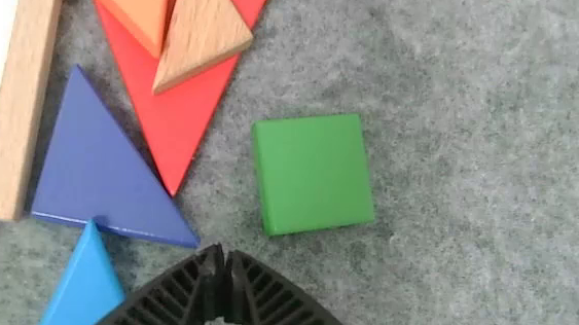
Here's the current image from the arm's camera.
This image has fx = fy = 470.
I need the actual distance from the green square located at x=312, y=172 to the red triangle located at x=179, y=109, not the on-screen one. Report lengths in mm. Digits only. 44
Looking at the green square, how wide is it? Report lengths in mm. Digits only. 35
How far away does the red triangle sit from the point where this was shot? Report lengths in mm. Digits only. 140
